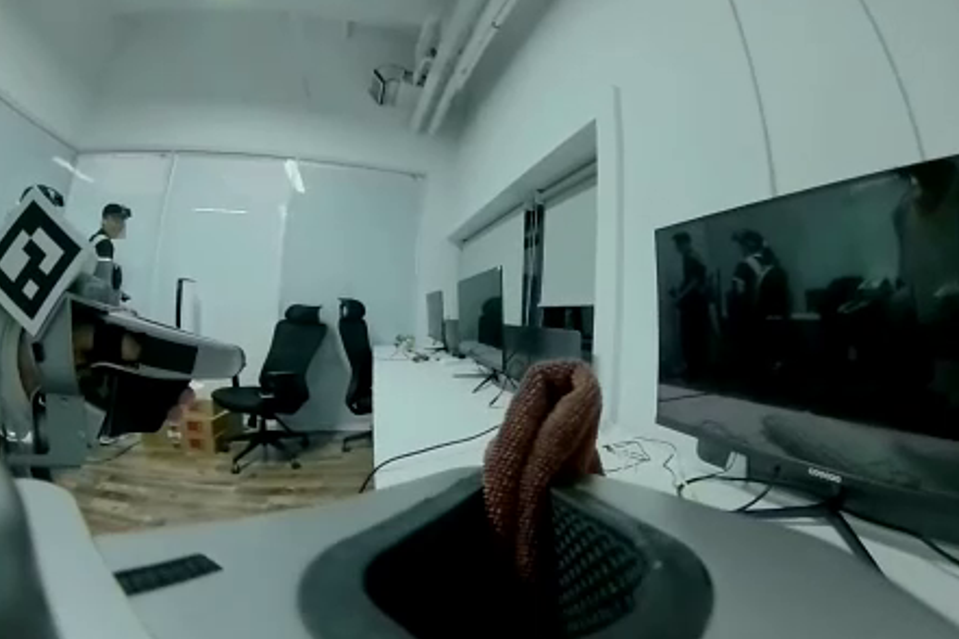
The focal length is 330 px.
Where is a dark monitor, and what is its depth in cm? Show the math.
Pixel: (477, 294)
Edges: (481, 274), (481, 344)
Size in pixels = 344 − 274 = 70 px
Real size ≈ 28.1 cm
Distance = focal length × real size / size in pixels = 330 × 28.1 / 70 = 132.5 cm
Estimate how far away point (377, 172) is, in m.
2.690
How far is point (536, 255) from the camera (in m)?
1.791
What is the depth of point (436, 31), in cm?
194.9
